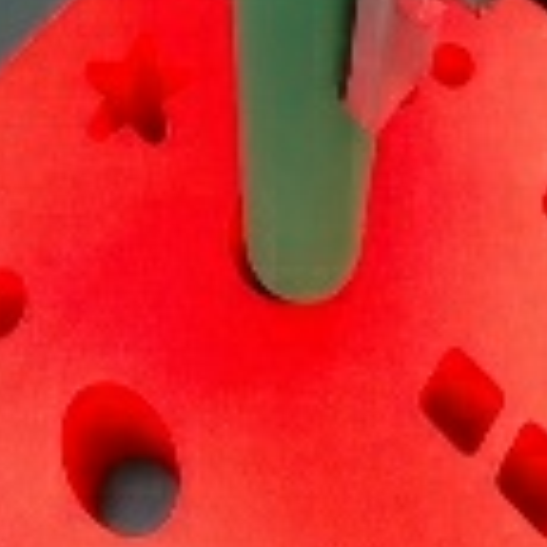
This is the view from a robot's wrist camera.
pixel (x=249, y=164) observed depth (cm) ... 16.7
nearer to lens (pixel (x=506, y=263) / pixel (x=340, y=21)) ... pixel (x=340, y=21)
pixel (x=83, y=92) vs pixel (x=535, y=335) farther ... pixel (x=83, y=92)
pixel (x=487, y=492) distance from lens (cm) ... 19.9
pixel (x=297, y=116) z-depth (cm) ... 14.4
